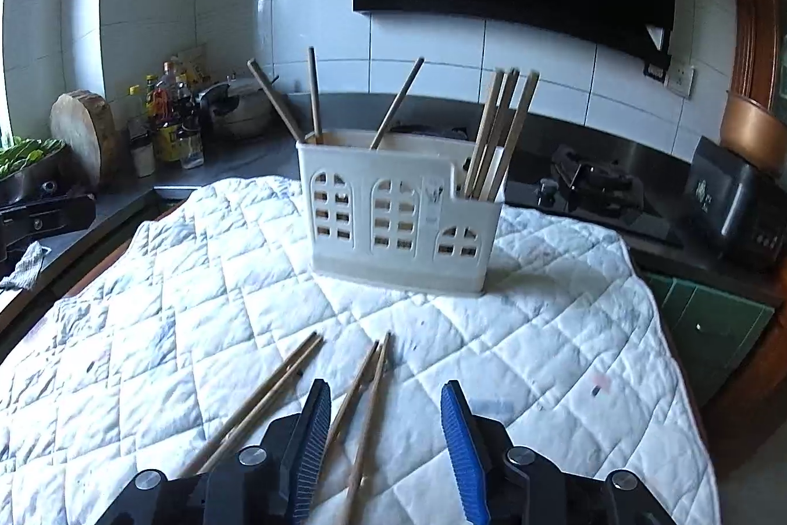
Q1. I need the width of the white slotted utensil caddy at (388, 220).
A1. approximately 0.183 m

Q2. Give an estimate of the distance between the white slotted utensil caddy at (388, 220) and the white quilted cloth at (133, 370).
A2. approximately 0.279 m

Q3. How far from the camera would you say the white slotted utensil caddy at (388, 220) is?
A3. approximately 0.324 m

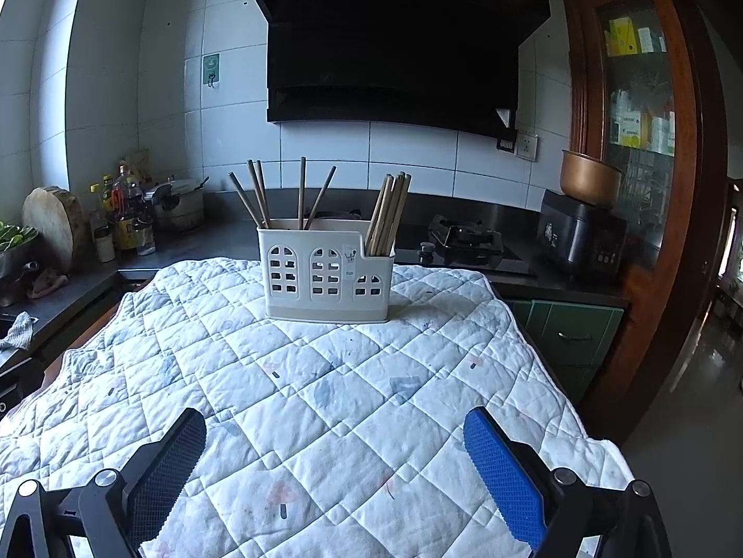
Q4. I need the width of the white slotted utensil holder at (320, 275).
A4. approximately 0.186 m

Q5. Give an estimate of the distance between the white slotted utensil holder at (320, 275) and the quilted white cloth at (334, 510).
A5. approximately 0.310 m

Q6. How far from the camera would you say the white slotted utensil holder at (320, 275) is?
A6. approximately 0.450 m

